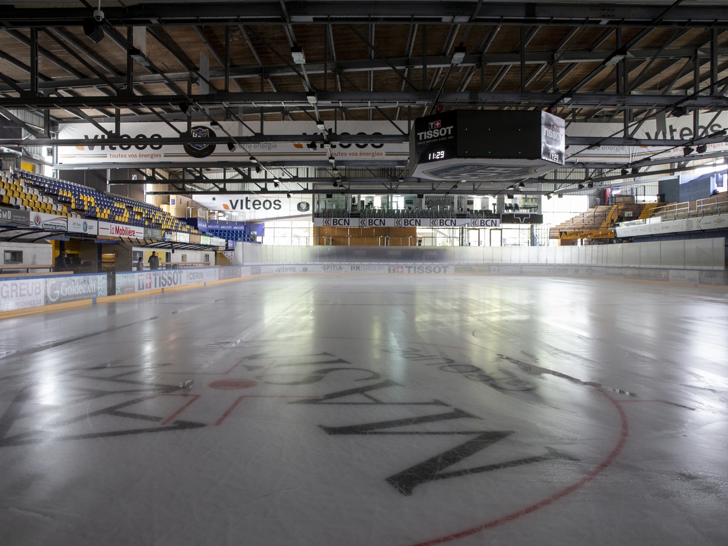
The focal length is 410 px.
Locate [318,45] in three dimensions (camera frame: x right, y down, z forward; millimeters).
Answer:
(-1370, -6751, 12255)

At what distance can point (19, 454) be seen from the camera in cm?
280

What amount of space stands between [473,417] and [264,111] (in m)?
14.8

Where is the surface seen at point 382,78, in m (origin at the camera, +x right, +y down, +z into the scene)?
(0.65, -7.19, 15.32)

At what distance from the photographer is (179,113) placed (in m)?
15.8

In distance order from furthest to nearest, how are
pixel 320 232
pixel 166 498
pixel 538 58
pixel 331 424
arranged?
1. pixel 320 232
2. pixel 538 58
3. pixel 331 424
4. pixel 166 498

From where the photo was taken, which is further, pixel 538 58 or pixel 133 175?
pixel 133 175

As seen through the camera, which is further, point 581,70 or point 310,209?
point 310,209

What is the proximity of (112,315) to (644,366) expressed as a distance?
10.9 meters

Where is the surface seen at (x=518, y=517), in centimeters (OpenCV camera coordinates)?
(80, 127, 217)

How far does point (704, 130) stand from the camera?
1518cm

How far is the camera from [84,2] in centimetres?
716

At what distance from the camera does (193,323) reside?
8.87 meters

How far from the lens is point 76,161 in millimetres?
15805

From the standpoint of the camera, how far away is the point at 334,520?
2.12 m

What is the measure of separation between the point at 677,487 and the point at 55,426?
4403 millimetres

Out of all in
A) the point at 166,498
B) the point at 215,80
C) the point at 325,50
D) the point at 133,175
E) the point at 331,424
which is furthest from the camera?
the point at 133,175

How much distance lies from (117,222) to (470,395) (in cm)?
2317

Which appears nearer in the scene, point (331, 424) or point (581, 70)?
point (331, 424)

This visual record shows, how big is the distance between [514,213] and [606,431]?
101 ft

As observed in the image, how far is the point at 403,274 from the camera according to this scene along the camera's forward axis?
123 ft

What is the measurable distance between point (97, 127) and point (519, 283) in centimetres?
2272

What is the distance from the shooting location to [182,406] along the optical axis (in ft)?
12.3
